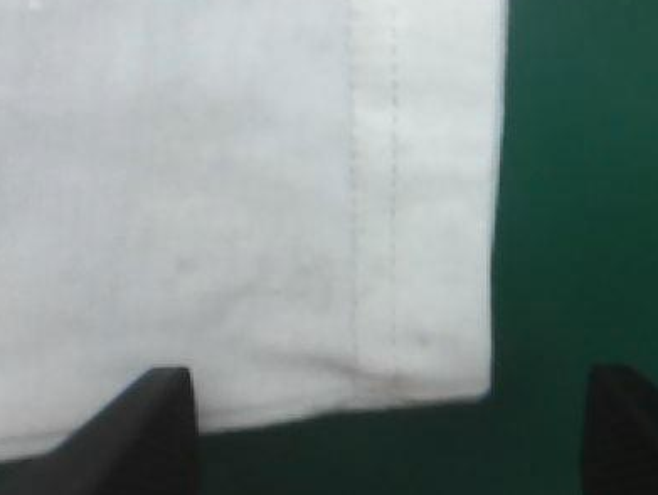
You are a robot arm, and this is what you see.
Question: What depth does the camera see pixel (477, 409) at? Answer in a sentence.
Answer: The depth is 143 millimetres.

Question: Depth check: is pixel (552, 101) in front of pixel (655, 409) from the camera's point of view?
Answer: no

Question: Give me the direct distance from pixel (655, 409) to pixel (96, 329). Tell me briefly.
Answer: Around 78 millimetres, point to point.

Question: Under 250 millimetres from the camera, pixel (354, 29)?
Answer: yes

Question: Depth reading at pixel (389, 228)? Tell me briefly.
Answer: Maybe 126 millimetres.

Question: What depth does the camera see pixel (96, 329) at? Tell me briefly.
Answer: Maybe 125 millimetres.

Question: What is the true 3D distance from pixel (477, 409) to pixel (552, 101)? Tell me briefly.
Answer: Around 54 millimetres, point to point.

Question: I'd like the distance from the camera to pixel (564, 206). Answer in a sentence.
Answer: The depth is 132 millimetres.

